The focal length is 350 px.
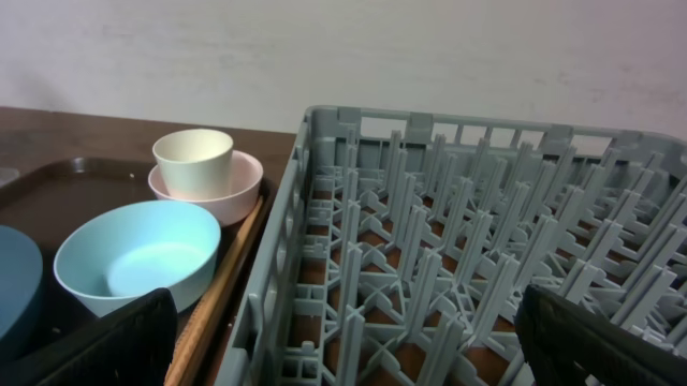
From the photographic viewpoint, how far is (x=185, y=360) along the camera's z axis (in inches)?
9.25

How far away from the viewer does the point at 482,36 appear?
503 millimetres

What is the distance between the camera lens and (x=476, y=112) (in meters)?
0.560

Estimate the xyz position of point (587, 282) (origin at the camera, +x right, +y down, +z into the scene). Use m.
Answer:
(0.173, 0.064, 0.242)

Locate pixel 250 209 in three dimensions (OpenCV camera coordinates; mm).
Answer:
(-99, 20, 386)

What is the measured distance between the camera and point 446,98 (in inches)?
21.75

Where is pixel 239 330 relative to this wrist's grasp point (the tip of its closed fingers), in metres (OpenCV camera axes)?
(-0.046, 0.029, 0.063)

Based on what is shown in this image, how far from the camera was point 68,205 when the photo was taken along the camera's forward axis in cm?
38.9

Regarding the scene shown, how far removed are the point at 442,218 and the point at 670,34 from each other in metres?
0.434

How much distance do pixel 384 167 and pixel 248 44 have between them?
290mm

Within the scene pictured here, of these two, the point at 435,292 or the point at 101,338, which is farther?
the point at 435,292

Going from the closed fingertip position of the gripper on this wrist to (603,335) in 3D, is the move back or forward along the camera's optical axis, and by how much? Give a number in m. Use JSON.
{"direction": "back", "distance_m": 0.026}

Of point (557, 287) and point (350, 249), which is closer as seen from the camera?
point (350, 249)

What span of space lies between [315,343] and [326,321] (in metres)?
0.018

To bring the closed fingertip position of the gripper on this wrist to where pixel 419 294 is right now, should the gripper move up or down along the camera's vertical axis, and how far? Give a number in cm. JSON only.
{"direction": "down", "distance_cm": 3.8}

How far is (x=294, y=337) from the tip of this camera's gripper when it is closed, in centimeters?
19.0

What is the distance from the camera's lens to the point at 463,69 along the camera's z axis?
0.528 m

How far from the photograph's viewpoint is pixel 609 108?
0.541m

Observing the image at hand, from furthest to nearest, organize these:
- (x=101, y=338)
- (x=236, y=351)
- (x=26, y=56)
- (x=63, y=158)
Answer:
1. (x=26, y=56)
2. (x=63, y=158)
3. (x=236, y=351)
4. (x=101, y=338)

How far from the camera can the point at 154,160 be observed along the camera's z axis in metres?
0.492

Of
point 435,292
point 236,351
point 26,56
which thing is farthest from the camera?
point 26,56

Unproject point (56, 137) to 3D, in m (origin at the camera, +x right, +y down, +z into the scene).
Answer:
(-0.438, -0.083, 0.532)

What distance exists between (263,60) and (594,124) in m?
0.538

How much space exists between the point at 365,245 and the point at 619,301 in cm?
22.5

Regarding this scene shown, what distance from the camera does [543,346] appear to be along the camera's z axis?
0.282ft

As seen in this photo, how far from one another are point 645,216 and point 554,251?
0.552 ft

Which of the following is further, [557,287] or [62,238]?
[62,238]
